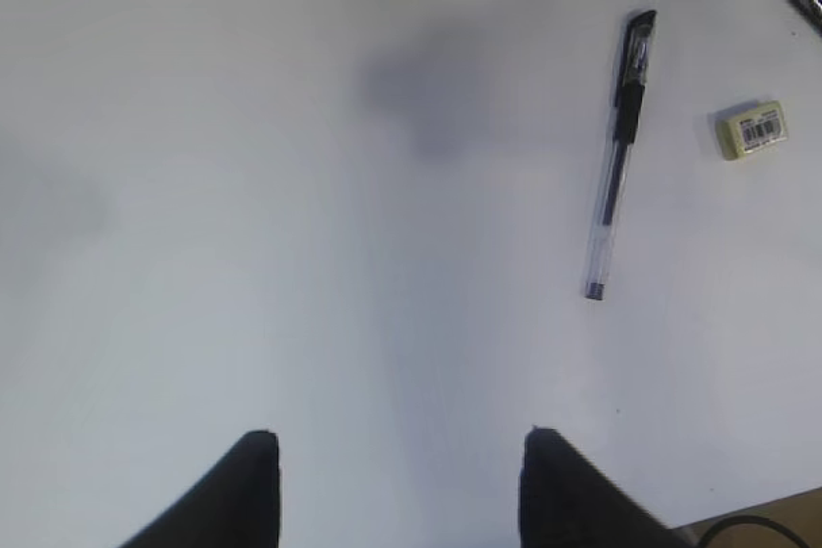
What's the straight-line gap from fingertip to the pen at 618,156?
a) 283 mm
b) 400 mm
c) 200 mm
a)
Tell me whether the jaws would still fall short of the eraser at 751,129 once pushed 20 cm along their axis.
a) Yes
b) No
a)
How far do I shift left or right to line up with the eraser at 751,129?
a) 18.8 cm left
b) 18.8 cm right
b)
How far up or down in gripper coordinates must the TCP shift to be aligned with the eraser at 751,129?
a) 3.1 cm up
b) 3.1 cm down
a)
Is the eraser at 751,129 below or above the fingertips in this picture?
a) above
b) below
a)
